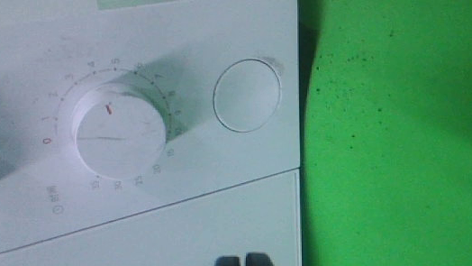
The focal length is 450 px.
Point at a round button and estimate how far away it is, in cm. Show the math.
Position in the image: (248, 92)
Opposite edges: (230, 128), (263, 62)
Size in pixels = sqrt((263 - 230)**2 + (128 - 62)**2) = 74 px
Physical size ~ 3.5 cm
Depth = focal length * physical size / size in pixels = 450 * 3.5 / 74 = 21.3 cm
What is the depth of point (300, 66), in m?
0.23
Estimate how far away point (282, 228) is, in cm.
26.4
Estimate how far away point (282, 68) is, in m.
0.22
